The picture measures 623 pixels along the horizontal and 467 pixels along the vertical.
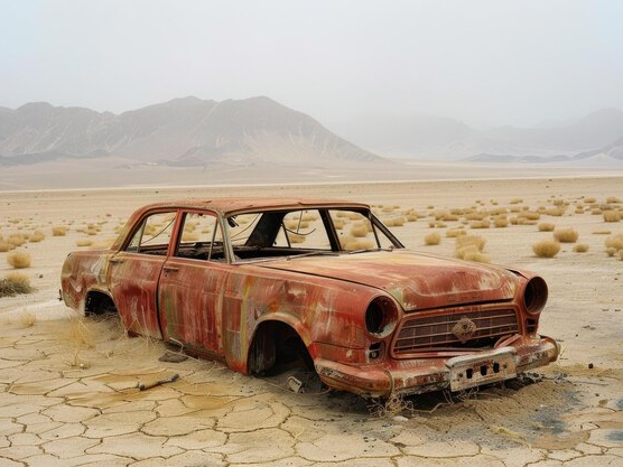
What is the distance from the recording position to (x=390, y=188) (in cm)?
7641

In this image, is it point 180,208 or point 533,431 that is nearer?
point 533,431

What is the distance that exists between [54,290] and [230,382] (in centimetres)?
748

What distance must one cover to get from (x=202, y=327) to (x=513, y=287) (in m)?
2.36

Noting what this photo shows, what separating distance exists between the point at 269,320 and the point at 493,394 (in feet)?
5.50

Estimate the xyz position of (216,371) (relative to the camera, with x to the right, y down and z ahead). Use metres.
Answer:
(-0.76, 1.11, 6.52)

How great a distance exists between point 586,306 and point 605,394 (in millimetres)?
3926

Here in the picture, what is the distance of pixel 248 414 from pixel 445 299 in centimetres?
155

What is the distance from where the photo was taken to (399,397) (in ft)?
17.3

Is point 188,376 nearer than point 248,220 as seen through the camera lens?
Yes

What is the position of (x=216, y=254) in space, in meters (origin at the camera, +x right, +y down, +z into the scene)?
(-0.89, 0.20, 7.58)

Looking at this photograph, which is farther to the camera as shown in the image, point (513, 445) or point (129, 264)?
point (129, 264)

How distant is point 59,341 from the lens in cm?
808

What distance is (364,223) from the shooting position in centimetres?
2873

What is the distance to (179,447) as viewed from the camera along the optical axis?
4.93 metres

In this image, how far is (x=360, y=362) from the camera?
4.98 metres

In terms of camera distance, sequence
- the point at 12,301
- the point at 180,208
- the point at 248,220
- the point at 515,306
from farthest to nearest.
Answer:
the point at 248,220 > the point at 12,301 > the point at 180,208 > the point at 515,306

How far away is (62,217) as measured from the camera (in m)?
42.8

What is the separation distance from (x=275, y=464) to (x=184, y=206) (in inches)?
111

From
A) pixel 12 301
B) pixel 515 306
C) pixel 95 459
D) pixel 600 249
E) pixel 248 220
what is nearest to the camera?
pixel 95 459

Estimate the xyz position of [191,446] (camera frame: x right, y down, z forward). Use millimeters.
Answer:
(-737, 1303, 4943)

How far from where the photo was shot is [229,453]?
480 centimetres

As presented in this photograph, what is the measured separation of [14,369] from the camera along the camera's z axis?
7.13 meters
